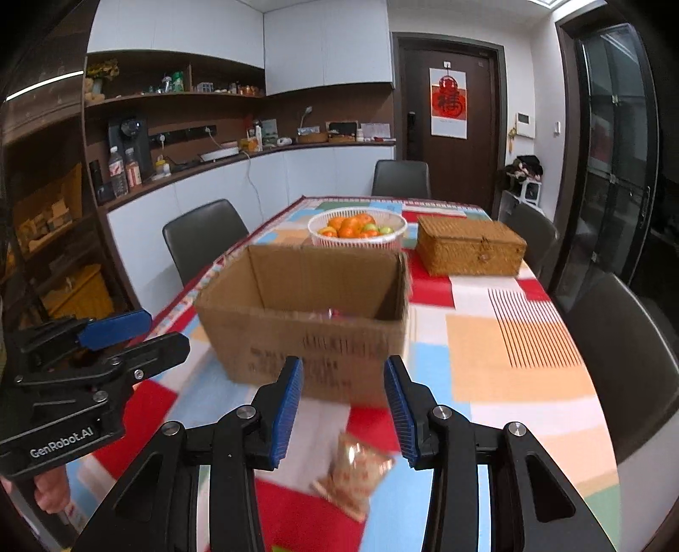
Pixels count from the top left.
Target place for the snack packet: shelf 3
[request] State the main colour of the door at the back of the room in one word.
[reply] Brown
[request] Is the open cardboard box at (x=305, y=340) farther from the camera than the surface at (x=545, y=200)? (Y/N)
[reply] N.
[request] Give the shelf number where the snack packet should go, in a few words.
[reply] Shelf 3
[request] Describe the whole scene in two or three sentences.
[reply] A dining table with a colourful patchwork cloth holds a cardboard box, a small packet, a basket of fruit and a woven box, with dark chairs around it. Behind it are white cabinets, a curved counter with bottles and other items, and a door with a red decoration. Black gripper jaws with blue pads reach in from the bottom of the view.
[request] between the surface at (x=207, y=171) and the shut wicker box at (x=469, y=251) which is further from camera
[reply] The surface at (x=207, y=171).
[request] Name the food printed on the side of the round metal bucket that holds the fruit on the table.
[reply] It's a basket, not a metal bucket.
